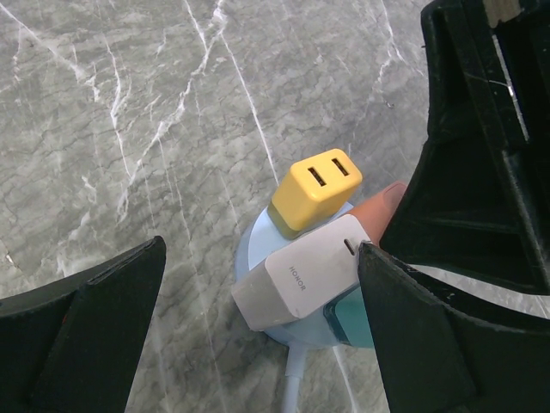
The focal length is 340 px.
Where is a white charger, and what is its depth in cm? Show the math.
Position in the image: (312, 270)
Edge pixels: (287, 245), (322, 305)
Size in pixels = √((322 - 287)² + (305 - 245)²) = 69 px
Real size ≈ 2.8 cm
Distance from the camera = focal length × real size / size in pixels = 340 × 2.8 / 69 = 13.8 cm
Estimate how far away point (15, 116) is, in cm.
20.6
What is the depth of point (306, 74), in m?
0.32
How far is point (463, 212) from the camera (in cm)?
13.3
